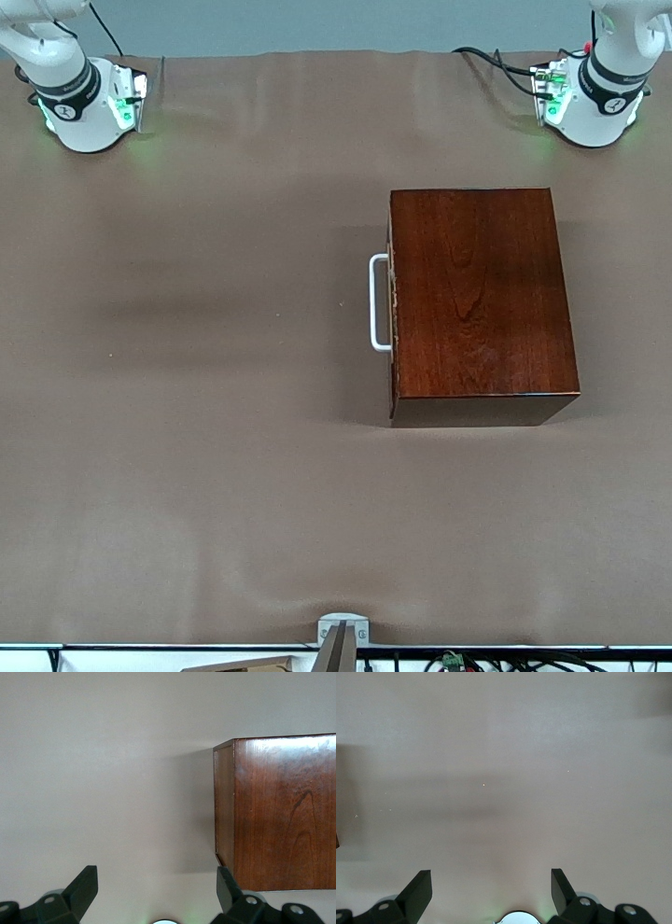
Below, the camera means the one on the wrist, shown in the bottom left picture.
How far past the fingertips, in the pointing direction, is the box near [283, 808]? No need to be exact. -> roughly 268 mm
In the wrist camera image, what side-to-side and up-down translation aligns the tool tip with the box near [283, 808]? No need to be exact. -> right 252 mm; up 22 mm
